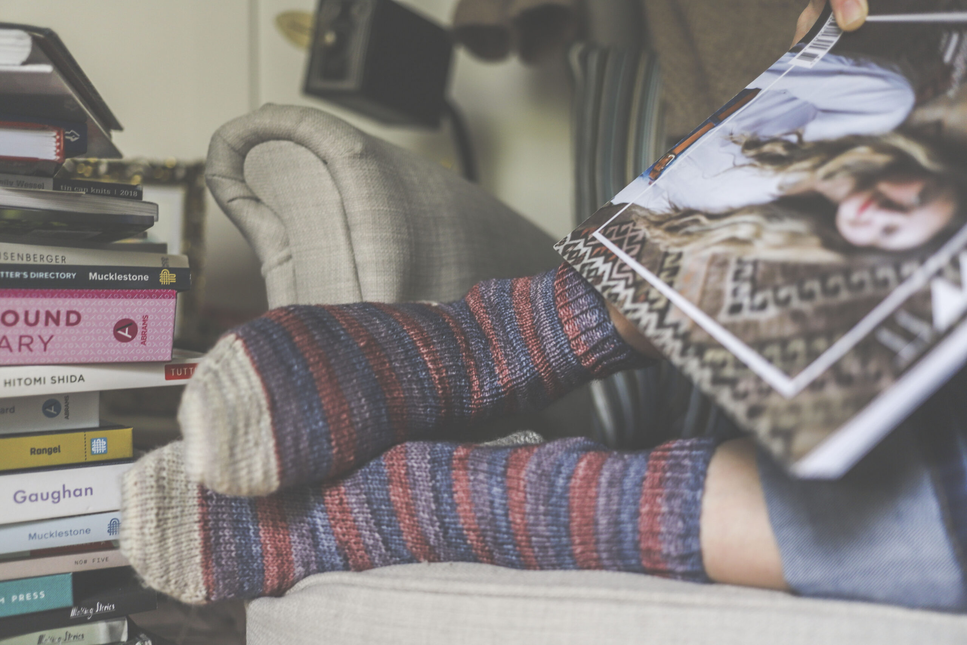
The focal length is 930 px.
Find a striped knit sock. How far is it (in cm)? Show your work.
Location: (420, 516)
Edges: (121, 536), (701, 497)
Apparent size = sqrt((701 - 121)^2 + (536 - 497)^2) = 581 px
Actual size: about 30.0 cm
Depth = focal length * actual size / apparent size = 930 * 30.0 / 581 = 48.0 cm
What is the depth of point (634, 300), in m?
0.450
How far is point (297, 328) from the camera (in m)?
0.475
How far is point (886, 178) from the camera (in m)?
0.415
